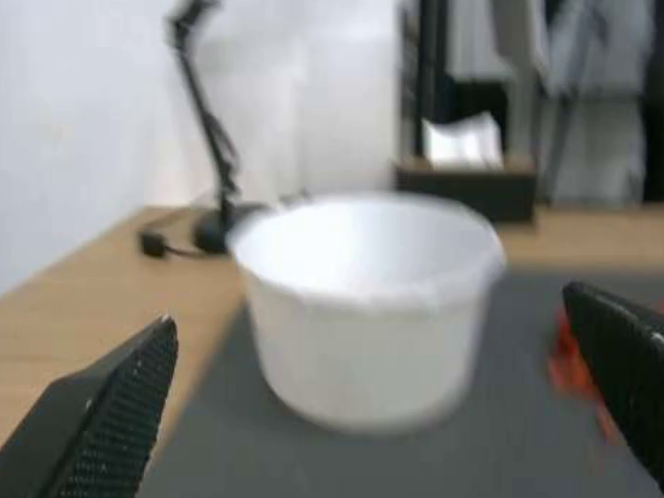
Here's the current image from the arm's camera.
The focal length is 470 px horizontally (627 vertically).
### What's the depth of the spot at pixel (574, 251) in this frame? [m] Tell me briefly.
Around 0.663 m.

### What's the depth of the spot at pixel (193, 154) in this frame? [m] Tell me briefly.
Around 0.893 m.

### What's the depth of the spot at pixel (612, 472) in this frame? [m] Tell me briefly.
Around 0.318 m.

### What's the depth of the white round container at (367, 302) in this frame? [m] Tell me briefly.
Around 0.306 m.

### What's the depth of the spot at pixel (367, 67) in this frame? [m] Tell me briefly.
Around 0.820 m.

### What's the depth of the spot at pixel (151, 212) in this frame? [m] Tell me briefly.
Around 0.896 m.

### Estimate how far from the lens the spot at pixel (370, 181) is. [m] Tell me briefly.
About 0.863 m from the camera.

